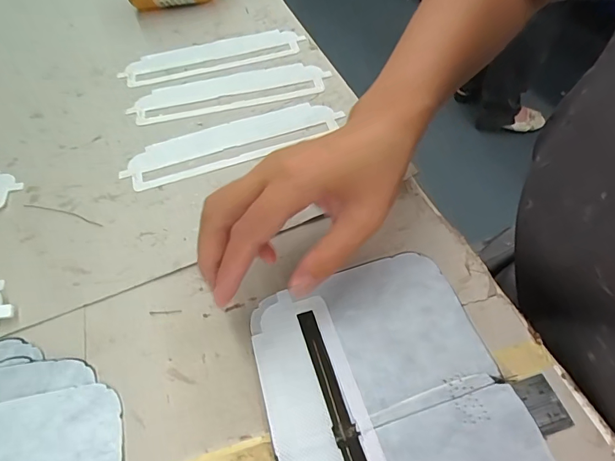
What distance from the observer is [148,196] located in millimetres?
339

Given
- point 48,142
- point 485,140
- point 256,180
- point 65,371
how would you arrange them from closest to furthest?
point 256,180 → point 65,371 → point 48,142 → point 485,140

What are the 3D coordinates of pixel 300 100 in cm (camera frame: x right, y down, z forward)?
(-0.6, -12.0, 39.3)

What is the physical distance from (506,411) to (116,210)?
298 millimetres

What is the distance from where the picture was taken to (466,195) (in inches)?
56.19

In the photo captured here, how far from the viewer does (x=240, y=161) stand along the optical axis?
355mm

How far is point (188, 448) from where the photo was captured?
0.776ft

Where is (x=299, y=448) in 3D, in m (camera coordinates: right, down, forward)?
(-0.004, 0.117, 0.229)

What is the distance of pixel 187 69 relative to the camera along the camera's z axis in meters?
0.43

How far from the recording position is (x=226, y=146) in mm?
364

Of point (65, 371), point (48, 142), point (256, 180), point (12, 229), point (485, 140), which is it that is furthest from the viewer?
point (485, 140)

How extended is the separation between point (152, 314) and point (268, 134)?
177mm

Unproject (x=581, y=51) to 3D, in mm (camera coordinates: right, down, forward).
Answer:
(780, -510, 1218)

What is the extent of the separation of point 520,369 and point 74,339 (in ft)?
0.90

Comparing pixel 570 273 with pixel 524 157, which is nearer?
pixel 570 273

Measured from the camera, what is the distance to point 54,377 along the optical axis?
258 mm

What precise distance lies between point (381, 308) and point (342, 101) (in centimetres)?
20.4

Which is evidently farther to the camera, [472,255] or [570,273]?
[472,255]

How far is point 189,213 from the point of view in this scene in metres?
0.33

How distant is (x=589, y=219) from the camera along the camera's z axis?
0.22m

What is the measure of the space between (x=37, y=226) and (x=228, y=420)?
0.21 m

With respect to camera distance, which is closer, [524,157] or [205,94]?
[205,94]

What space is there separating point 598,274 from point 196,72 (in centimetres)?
38.0
